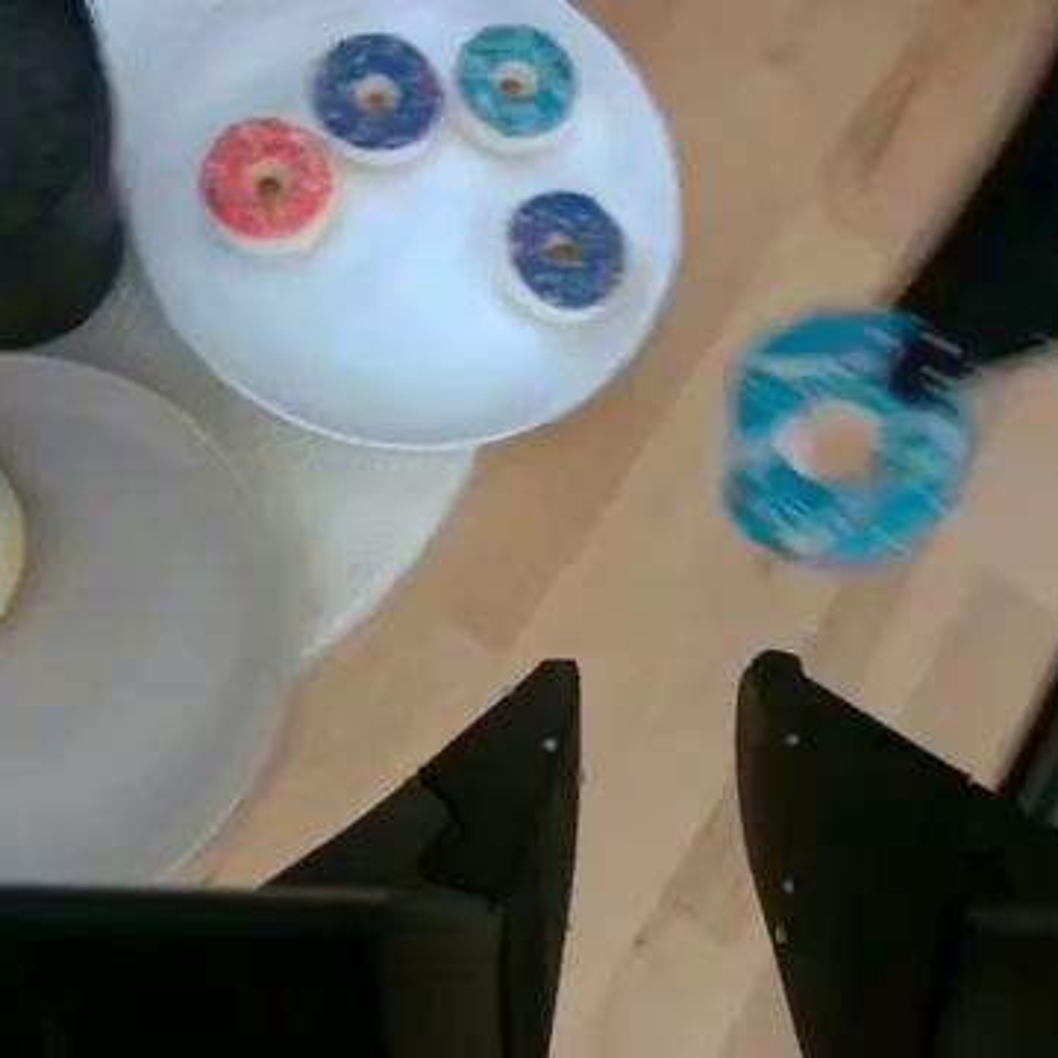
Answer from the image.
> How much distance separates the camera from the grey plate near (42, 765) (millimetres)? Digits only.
312
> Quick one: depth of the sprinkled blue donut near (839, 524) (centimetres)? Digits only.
17.0
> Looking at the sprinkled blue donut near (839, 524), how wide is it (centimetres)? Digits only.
4.2
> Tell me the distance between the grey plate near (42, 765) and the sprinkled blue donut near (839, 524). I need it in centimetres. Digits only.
27.1
